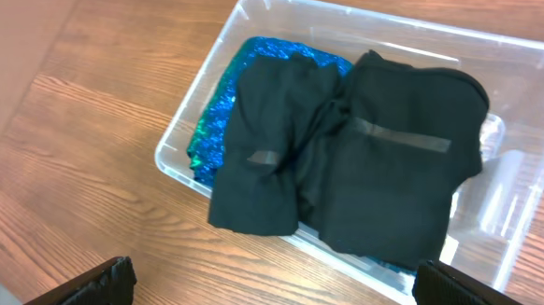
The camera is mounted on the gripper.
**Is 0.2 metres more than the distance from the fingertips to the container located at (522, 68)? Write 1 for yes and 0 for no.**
0

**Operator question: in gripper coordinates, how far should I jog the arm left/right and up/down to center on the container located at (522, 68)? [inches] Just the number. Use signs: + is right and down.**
10.0, -1.3

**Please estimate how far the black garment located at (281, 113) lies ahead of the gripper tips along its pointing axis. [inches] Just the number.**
9.0

